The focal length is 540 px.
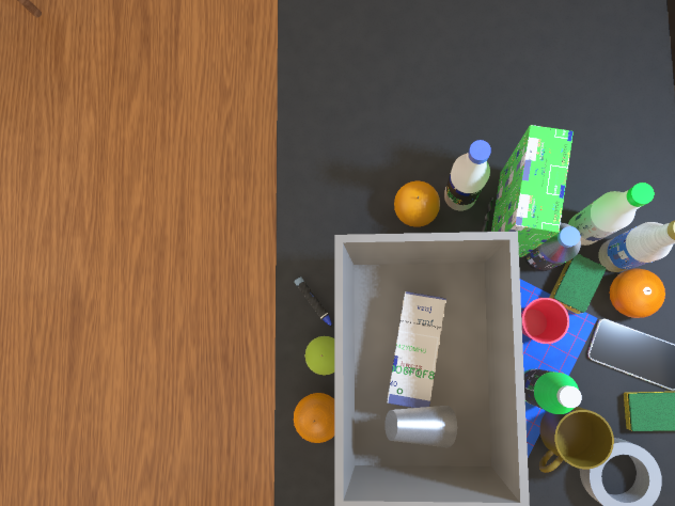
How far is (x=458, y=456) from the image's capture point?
0.912m

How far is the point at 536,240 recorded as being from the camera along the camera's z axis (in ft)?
2.687

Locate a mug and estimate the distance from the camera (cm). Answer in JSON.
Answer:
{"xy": [576, 439], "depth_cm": 89.4}

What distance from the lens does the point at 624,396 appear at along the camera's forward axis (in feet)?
2.947

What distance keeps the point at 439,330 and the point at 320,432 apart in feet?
0.851

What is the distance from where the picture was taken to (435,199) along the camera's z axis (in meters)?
0.932

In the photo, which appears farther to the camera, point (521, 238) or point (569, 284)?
point (569, 284)

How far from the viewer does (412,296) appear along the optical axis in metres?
0.900

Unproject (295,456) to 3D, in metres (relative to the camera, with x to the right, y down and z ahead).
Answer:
(-0.075, 0.362, 0.944)

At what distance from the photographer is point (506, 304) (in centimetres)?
77.3

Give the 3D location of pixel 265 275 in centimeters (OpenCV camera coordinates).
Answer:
(-22.3, 7.2, 167.8)

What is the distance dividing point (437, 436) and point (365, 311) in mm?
260

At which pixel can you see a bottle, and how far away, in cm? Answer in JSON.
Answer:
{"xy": [551, 391], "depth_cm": 76.4}

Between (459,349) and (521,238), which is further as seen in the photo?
(459,349)

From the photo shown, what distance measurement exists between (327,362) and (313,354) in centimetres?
2.7

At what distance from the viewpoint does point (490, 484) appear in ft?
2.586

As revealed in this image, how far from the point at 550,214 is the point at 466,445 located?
43.0cm

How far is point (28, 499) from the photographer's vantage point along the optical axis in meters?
1.638
